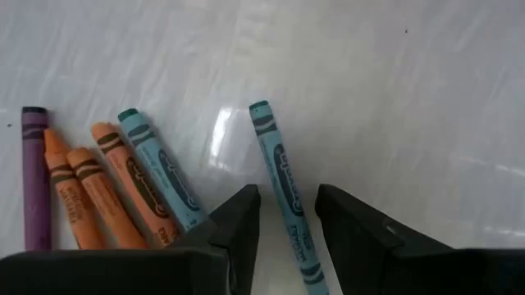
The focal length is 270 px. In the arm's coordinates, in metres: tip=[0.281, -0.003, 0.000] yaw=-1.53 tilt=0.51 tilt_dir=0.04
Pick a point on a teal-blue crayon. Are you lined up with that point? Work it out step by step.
Teal-blue crayon: at (279, 165)
Where the gripper would land: (289, 196)
Error right in the image ~ -0.005 m
Error up in the image ~ 0.012 m
Image right, in the arm's axes = (cos(yaw), sin(yaw)) = (cos(-1.53), sin(-1.53)) = (0.041, -0.999)
Image up, in the arm's axes = (-sin(yaw), cos(yaw)) = (0.999, 0.041)
Move = error right * image right + error up * image up = -0.005 * (0.041, -0.999) + 0.012 * (0.999, 0.041) = (0.012, 0.005) m
Goal = tip + move = (0.281, -0.003) + (0.012, 0.005) = (0.293, 0.002) m
Distance to move = sqrt(0.012**2 + 0.005**2) = 0.013 m
Lined up (within 0.02 m)? 0.013 < 0.02, so yes
